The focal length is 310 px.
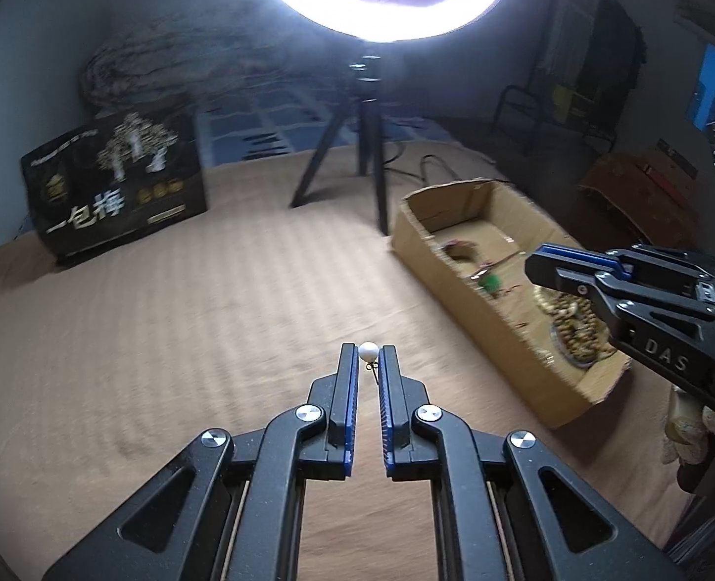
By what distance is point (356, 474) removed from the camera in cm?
18.4

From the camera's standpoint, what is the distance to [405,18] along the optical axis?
20.7cm

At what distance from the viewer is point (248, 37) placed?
25.85 inches

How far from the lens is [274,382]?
22.3 centimetres

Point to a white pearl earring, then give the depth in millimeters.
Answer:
(367, 351), 120 millimeters

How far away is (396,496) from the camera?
0.576 feet

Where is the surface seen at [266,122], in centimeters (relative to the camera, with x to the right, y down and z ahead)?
(-20.2, -36.6, 57.8)

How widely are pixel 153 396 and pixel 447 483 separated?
0.234m

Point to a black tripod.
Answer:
(364, 127)

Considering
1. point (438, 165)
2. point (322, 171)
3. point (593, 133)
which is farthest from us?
point (593, 133)

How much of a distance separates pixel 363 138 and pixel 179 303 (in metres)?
0.297

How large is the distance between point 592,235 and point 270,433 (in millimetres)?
1485

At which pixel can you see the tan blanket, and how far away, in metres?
(176, 320), 0.242 metres

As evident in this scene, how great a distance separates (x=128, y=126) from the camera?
0.727 ft

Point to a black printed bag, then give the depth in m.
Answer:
(117, 182), 0.246 m

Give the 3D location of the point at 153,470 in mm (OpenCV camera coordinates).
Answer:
(-151, 135, 157)

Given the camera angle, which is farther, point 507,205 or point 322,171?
point 322,171

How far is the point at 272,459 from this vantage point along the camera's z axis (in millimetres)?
62

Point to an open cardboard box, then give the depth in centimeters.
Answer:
(468, 281), 22.6 centimeters

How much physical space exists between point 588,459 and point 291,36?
1188 millimetres

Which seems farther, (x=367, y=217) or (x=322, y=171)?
(x=322, y=171)

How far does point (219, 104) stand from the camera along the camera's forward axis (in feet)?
2.146

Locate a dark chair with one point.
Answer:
(522, 118)
